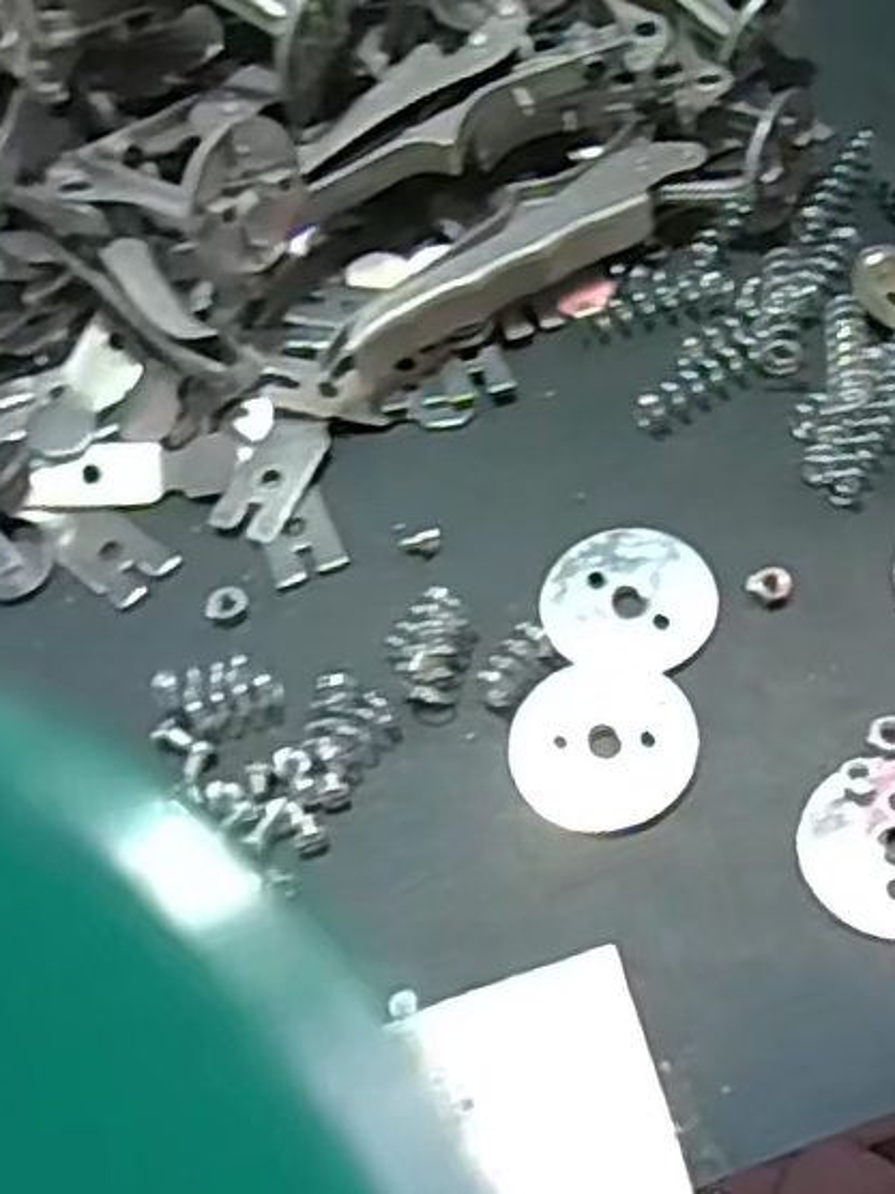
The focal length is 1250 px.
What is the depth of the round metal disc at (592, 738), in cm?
32.7
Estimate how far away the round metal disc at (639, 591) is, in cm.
34.9
